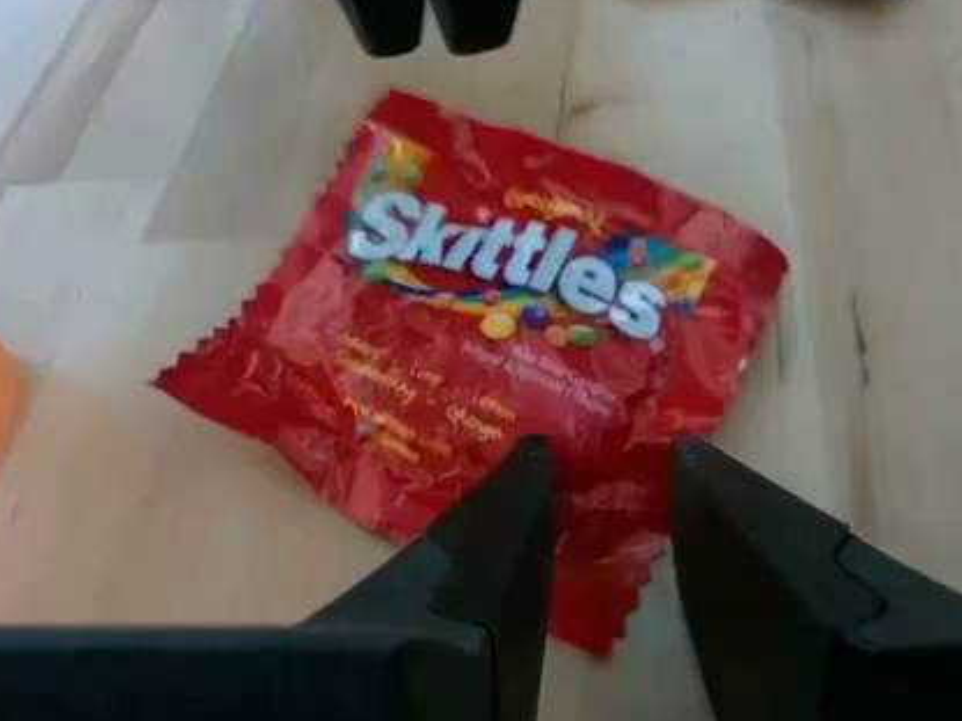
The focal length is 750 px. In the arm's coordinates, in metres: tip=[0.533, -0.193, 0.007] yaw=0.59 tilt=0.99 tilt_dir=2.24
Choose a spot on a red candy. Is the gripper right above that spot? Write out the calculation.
Red candy: pixel (474, 223)
Going straight down, the gripper lands at: (614, 469)
Gap right in the image ~ -0.022 m
Gap up in the image ~ 0.045 m
Image right, in the arm's axes = (cos(yaw), sin(yaw)) = (cos(0.59), sin(0.59)) = (0.831, 0.556)
Image up, in the arm's axes = (-sin(yaw), cos(yaw)) = (-0.556, 0.831)
Move = gap right * image right + gap up * image up = -0.022 * (0.831, 0.556) + 0.045 * (-0.556, 0.831) = (-0.043, 0.025) m
Goal = tip + move = (0.533, -0.193) + (-0.043, 0.025) = (0.490, -0.168) m
Length of the move = sqrt((-0.043)**2 + 0.025**2) = 0.050 m
Lined up (within 0.02 m)? 0.050 >= 0.02, so no
